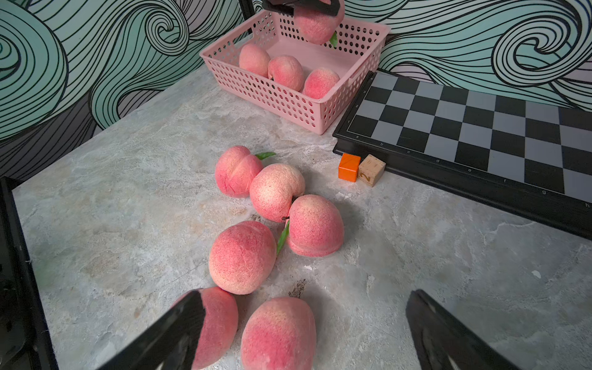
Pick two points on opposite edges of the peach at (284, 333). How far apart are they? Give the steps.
Actual size ~ 7.1 cm
Edge pixels: (243, 333), (315, 333)
Size in pixels = 315 - 243 = 72 px
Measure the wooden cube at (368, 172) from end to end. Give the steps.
Actual size ~ 3.7 cm
Edge pixels: (363, 180), (378, 159)
Size in pixels = sqrt((378 - 363)**2 + (180 - 159)**2) = 26 px
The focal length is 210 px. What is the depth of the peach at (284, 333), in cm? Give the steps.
Distance from the camera = focal length * actual size / size in pixels = 210 * 7.1 / 72 = 20.7 cm
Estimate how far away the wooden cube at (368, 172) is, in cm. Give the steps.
Distance from the camera = focal length * actual size / size in pixels = 210 * 3.7 / 26 = 29.9 cm
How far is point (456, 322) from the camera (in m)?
0.074
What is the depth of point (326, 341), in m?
0.238
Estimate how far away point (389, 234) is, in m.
0.289
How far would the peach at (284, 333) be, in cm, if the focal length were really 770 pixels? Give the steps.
Distance from the camera = focal length * actual size / size in pixels = 770 * 7.1 / 72 = 75.9 cm
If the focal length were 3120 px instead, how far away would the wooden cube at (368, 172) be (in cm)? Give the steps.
Distance from the camera = focal length * actual size / size in pixels = 3120 * 3.7 / 26 = 444.0 cm
